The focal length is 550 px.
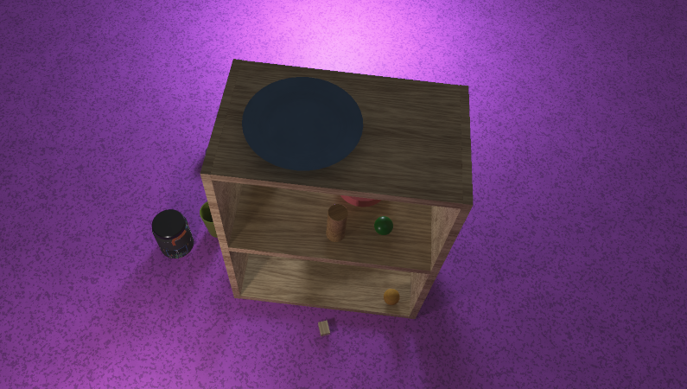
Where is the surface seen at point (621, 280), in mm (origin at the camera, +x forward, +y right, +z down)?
(1448, 731, 226)

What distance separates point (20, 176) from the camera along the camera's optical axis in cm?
149.6

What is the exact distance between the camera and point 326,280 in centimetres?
137.5

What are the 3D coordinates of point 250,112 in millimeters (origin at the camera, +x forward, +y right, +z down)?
(948, -162, -141)

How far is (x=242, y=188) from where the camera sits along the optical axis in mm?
1194

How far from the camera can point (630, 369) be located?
1322mm

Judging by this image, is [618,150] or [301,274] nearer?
[301,274]

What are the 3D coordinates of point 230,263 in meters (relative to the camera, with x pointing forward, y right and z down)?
(1.180, -0.244, 0.148)

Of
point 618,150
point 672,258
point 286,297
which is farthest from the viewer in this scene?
point 618,150

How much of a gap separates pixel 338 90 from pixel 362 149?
0.128 m

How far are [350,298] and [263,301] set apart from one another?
0.213m

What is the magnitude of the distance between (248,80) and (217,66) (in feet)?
2.668

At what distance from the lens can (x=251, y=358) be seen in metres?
1.276

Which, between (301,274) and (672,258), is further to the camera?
(672,258)

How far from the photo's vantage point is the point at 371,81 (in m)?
1.028

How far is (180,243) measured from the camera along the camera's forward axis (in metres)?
1.338

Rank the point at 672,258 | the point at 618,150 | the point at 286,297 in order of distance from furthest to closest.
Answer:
the point at 618,150 > the point at 672,258 > the point at 286,297

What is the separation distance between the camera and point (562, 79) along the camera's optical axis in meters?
1.834

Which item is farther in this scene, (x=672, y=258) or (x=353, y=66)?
(x=353, y=66)

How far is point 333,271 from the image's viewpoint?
1390 millimetres

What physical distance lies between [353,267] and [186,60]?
0.896 metres

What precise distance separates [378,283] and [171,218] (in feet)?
1.757

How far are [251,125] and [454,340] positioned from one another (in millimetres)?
747
